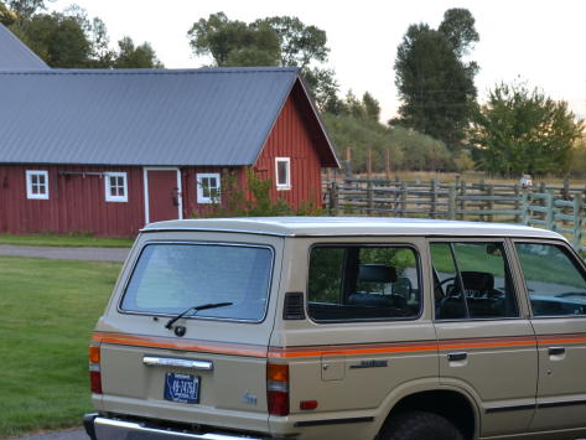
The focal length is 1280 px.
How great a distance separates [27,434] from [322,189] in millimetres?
40821

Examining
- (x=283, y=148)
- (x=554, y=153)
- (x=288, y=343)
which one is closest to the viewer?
(x=288, y=343)

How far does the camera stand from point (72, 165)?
143 ft

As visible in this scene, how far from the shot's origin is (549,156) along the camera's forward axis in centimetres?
7030

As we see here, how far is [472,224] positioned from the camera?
8509mm

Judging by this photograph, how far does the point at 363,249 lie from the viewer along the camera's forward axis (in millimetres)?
8575

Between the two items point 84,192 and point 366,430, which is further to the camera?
point 84,192

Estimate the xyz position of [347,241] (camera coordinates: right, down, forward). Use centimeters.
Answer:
(33, 13, 769)

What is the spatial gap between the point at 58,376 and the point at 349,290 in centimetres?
850

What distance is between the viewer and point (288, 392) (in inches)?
279

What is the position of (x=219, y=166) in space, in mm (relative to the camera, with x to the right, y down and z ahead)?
(-2314, -1695, 41187)

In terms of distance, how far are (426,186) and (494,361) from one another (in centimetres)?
4244

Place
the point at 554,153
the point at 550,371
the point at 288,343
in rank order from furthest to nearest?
the point at 554,153 → the point at 550,371 → the point at 288,343

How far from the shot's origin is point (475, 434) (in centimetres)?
807

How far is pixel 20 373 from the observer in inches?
624

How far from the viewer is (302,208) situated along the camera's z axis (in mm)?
23065

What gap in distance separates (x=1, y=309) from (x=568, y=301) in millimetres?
14949

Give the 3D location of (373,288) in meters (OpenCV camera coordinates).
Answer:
(0.51, 0.43, 8.09)

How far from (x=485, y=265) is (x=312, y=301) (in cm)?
128

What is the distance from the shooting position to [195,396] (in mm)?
7476

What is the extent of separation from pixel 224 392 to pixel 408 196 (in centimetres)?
4578

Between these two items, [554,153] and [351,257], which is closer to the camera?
[351,257]

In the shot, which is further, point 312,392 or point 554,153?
point 554,153
